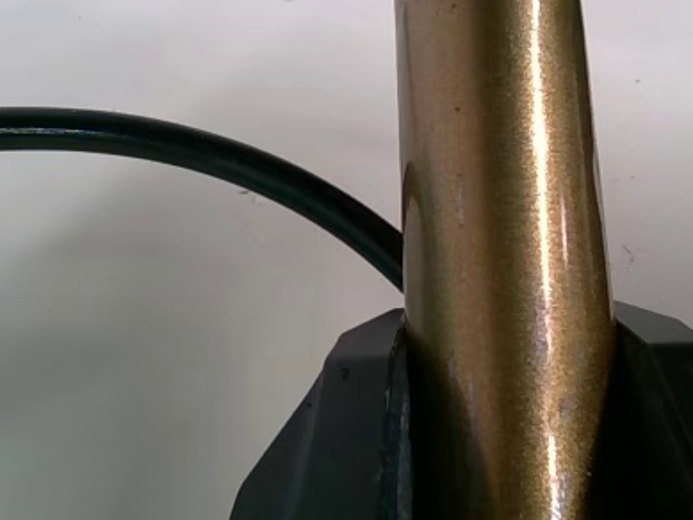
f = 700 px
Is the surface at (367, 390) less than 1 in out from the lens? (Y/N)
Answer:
N
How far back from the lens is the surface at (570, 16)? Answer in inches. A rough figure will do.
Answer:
3 in
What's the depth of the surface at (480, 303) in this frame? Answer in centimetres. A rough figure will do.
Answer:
7 cm
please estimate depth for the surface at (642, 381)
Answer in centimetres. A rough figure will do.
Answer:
7 cm
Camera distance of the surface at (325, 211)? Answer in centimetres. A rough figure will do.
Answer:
11 cm
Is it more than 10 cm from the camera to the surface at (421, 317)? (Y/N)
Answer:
N
